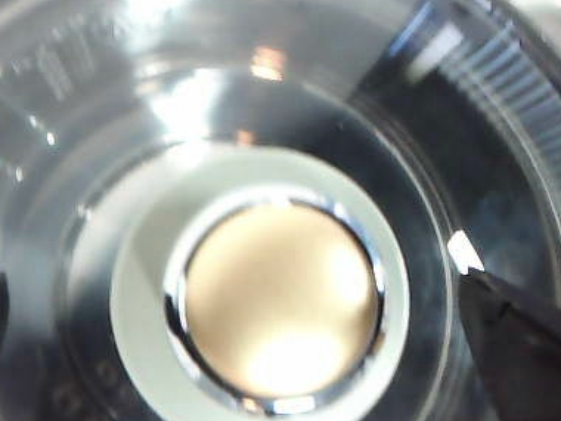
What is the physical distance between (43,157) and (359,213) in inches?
5.19

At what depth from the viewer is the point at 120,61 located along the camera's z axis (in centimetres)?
22.8

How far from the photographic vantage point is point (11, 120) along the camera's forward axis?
0.708ft

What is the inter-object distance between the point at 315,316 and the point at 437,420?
16.1 centimetres

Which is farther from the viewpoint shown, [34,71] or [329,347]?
[34,71]

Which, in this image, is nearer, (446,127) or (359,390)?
(359,390)

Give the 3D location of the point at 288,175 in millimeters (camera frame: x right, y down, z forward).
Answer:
(2, -9, 162)

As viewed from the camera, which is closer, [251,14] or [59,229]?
[251,14]

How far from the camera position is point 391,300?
151 mm

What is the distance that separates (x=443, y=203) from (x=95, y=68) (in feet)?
0.47

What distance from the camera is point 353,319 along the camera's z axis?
0.14 meters

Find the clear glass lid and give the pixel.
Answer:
(194, 201)

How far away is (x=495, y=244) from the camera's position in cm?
25.3

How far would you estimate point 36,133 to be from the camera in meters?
0.23

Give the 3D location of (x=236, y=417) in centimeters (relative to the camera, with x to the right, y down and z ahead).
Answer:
(-1.0, 4.5, 15.2)

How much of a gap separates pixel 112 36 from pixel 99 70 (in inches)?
0.58

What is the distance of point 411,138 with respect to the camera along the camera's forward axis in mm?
266

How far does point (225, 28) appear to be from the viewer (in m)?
0.23
